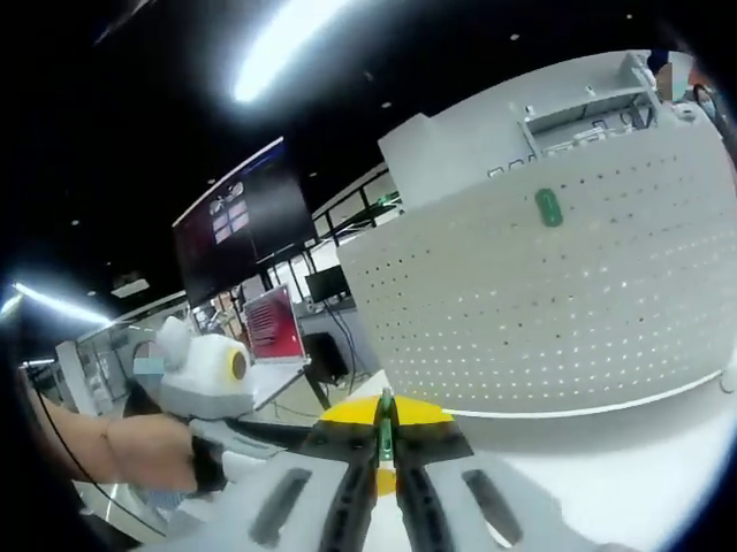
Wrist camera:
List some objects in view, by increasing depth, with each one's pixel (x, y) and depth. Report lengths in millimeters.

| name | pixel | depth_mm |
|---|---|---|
| yellow round object | [235, 366] | 150 |
| green plastic part | [551, 212] | 222 |
| large black screen | [259, 209] | 615 |
| red panel | [273, 331] | 754 |
| black office chair | [327, 365] | 2513 |
| black computer monitor | [323, 285] | 2868 |

